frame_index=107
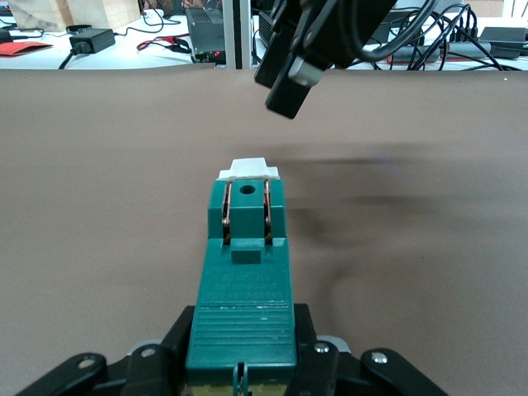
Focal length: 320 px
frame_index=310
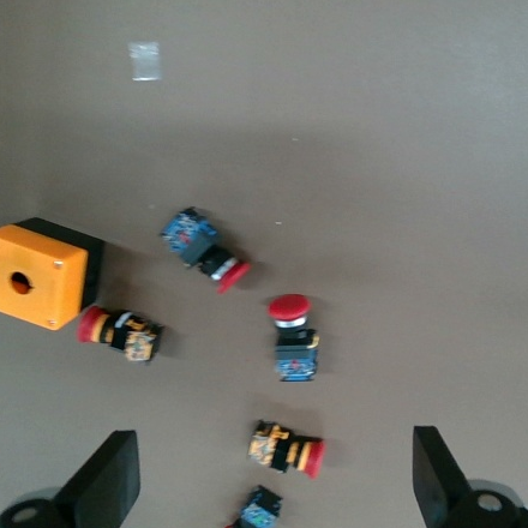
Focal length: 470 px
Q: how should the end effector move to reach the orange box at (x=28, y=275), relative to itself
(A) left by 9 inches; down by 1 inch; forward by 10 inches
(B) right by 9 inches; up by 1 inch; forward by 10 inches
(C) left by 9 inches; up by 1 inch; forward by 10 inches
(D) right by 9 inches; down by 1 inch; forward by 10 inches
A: C
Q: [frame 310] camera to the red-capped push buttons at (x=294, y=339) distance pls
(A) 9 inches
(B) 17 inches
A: B
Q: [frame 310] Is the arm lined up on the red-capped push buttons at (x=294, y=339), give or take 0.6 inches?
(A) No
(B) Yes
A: A
